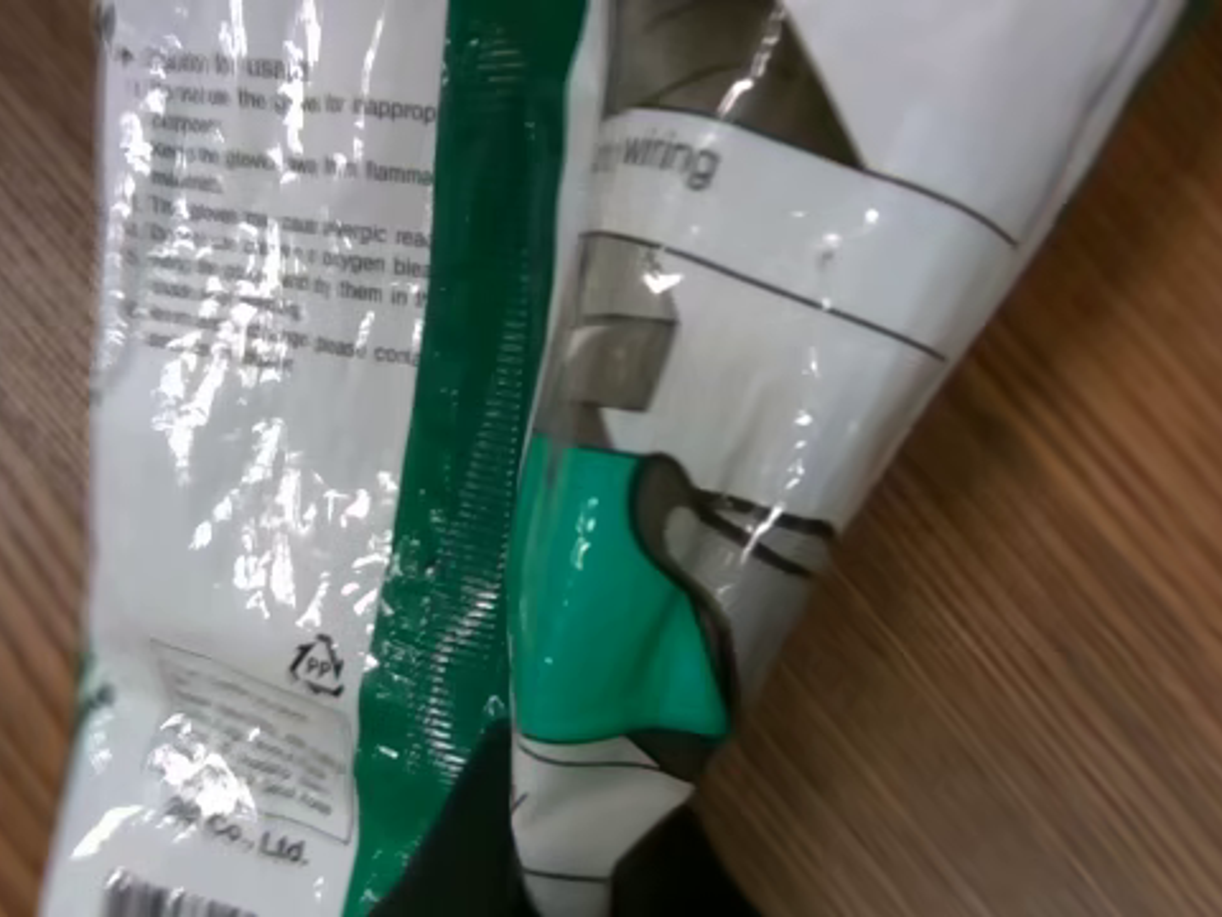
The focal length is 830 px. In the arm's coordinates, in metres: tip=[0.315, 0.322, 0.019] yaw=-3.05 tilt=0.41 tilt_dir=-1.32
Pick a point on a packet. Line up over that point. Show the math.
Packet: at (693, 390)
Spot straight below the gripper: (567, 759)
Offset right in the image ~ 0.012 m
Offset up in the image ~ 0.040 m
Image right, in the arm's axes = (cos(yaw), sin(yaw)) = (cos(-3.05), sin(-3.05)) = (-0.996, -0.091)
Image up, in the arm's axes = (-sin(yaw), cos(yaw)) = (0.091, -0.996)
Move = offset right * image right + offset up * image up = 0.012 * (-0.996, -0.091) + 0.040 * (0.091, -0.996) = (-0.008, -0.041) m
Target = tip + move = (0.315, 0.322) + (-0.008, -0.041) = (0.307, 0.281) m
Length of the move = sqrt((-0.008)**2 + (-0.041)**2) = 0.042 m
Already lined up (within 0.02 m)? 0.042 >= 0.02, so no
